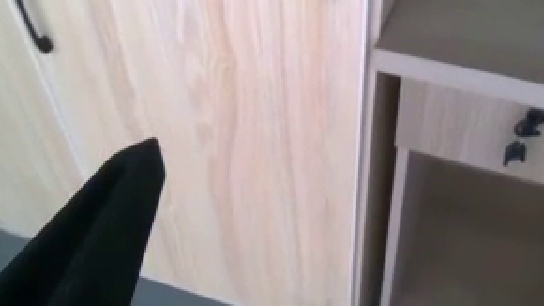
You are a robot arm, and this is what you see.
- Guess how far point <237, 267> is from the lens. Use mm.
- 994 mm
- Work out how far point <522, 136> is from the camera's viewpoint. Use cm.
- 59.9 cm
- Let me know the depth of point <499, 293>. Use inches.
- 39.9 in
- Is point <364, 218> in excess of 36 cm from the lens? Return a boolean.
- true
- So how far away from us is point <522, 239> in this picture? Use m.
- 1.077 m
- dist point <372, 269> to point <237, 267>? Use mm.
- 217 mm
